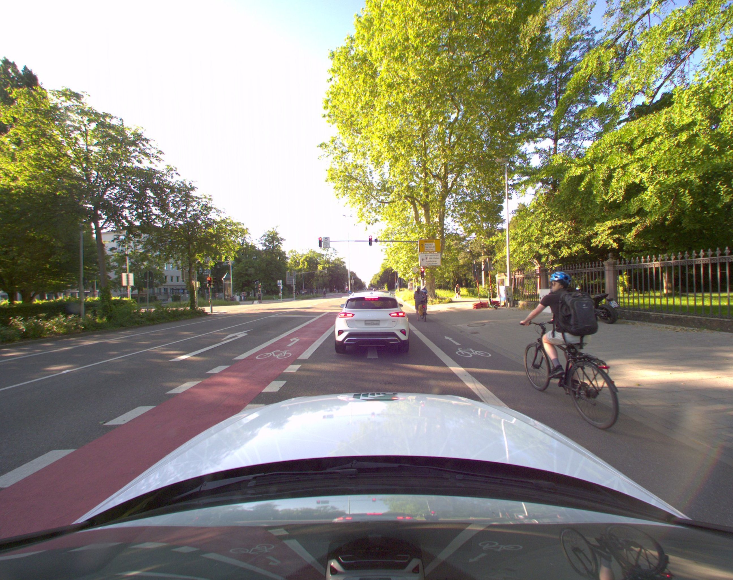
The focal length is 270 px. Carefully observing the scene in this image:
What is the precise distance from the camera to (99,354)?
286 inches

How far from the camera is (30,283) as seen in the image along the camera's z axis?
1717cm

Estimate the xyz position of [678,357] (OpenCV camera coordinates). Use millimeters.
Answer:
(5668, 1264, 5061)

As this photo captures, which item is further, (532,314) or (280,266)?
(280,266)

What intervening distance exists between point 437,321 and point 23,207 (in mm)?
18655

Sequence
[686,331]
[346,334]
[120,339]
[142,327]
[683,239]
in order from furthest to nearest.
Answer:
[683,239]
[142,327]
[120,339]
[686,331]
[346,334]

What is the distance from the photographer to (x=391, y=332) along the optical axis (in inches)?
249

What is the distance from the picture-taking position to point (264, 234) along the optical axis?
6226cm

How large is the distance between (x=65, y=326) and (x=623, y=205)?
2107 cm

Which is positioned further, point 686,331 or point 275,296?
point 275,296

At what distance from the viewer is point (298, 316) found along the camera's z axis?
16.3 m

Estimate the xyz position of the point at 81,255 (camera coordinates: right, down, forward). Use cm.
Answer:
(-1892, -211, 1787)

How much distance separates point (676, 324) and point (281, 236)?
68542mm

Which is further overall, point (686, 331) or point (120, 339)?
point (120, 339)

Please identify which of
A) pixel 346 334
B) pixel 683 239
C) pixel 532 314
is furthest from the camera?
pixel 683 239

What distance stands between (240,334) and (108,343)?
13.7 ft

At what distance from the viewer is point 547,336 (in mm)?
3650

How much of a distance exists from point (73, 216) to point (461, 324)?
69.3 ft

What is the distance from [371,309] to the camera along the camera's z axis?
20.4ft

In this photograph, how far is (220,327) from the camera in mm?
12003

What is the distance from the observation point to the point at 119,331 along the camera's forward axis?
13154 millimetres

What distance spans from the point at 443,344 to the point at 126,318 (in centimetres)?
1604

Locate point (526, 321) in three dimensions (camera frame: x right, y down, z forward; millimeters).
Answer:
(2208, 468, 3920)
